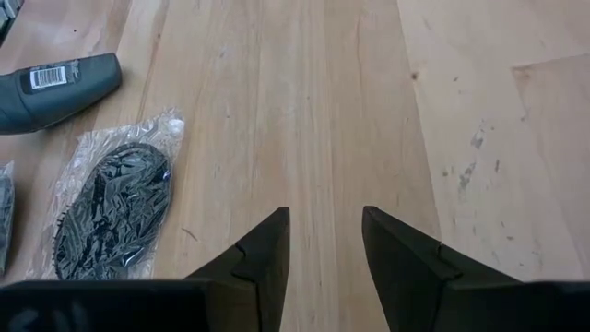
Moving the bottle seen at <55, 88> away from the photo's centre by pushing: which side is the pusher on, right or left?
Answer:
right
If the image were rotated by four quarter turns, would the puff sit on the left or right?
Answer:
left
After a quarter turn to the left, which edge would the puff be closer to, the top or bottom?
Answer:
bottom
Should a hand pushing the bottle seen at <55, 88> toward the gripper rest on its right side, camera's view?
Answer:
no
